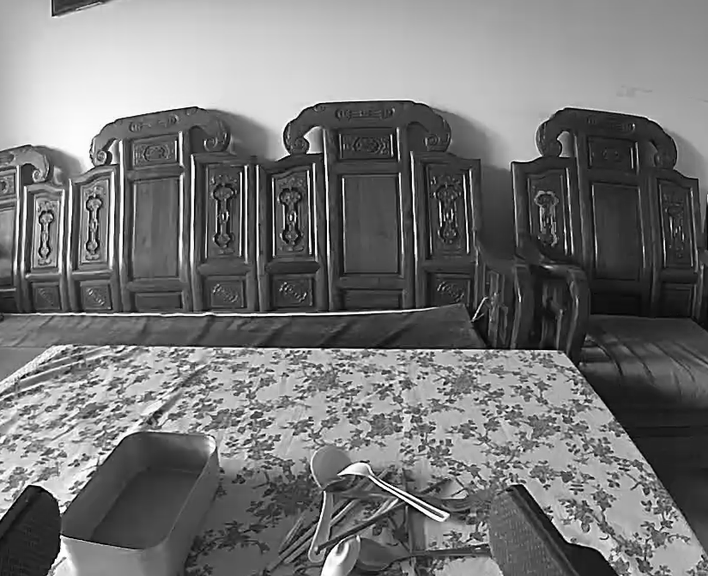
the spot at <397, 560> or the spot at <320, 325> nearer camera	the spot at <397, 560>
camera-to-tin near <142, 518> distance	1.7 ft
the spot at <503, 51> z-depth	5.2 ft
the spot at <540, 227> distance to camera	5.2 ft
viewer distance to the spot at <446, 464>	2.1 ft
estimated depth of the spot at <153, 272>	5.5 ft
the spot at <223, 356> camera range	3.2 ft
